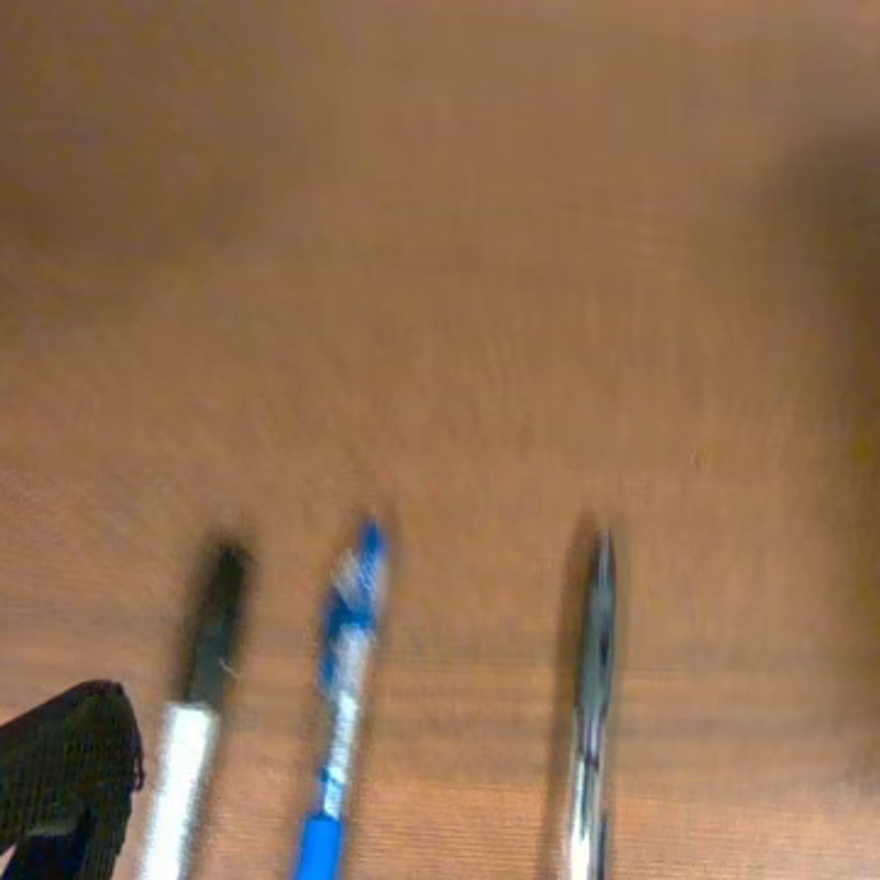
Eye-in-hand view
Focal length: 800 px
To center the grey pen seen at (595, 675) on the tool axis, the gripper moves 1.9 centimetres to the right and 10.0 centimetres down.
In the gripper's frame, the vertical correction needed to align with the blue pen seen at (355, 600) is 8.0 centimetres down.
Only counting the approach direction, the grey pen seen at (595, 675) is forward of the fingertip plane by 11.7 centimetres.
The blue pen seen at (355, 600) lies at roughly 24.6 centimetres from the camera.
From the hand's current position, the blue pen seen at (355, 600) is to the left.
